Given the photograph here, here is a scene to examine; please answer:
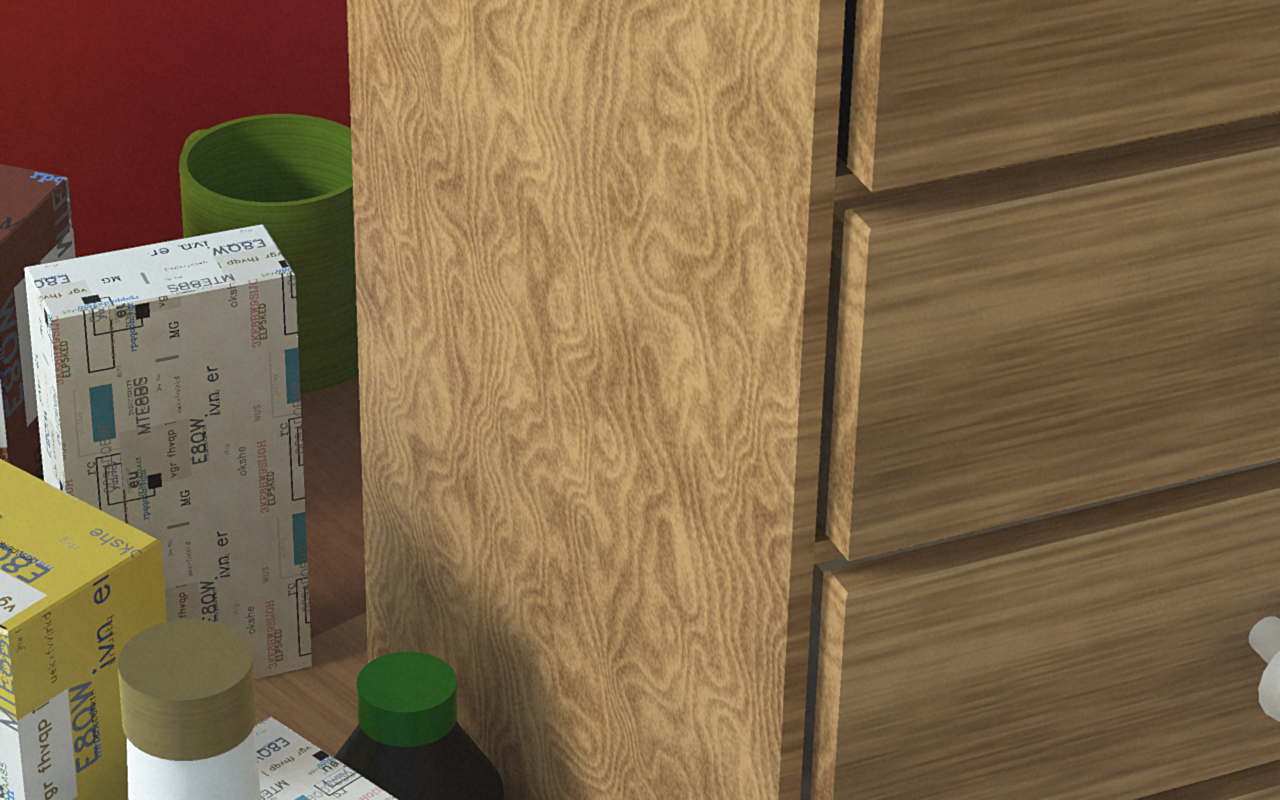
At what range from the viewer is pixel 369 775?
100.7 cm

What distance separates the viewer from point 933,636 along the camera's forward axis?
2.643 feet

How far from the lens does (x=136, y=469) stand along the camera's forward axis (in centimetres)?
116.6

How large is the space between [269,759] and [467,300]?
145 millimetres

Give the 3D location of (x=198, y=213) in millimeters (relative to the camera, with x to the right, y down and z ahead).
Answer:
(-180, -76, 1369)

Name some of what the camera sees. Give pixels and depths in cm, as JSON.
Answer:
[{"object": "box", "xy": [186, 421], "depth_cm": 116.4}]

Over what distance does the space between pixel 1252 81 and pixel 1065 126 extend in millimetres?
48

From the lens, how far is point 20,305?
4.032ft

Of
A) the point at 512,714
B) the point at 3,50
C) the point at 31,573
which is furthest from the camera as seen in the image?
the point at 3,50

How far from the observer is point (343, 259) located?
1.38 m

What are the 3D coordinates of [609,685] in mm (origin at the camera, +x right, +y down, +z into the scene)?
(-8, 79, 932)

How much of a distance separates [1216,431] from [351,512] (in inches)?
22.81

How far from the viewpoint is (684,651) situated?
2.855 ft

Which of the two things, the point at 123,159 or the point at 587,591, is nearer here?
the point at 587,591

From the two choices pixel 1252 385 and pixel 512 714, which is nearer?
pixel 1252 385

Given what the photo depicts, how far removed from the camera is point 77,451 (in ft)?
3.78

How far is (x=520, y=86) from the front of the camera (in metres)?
0.90

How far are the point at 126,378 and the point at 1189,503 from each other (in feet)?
1.47
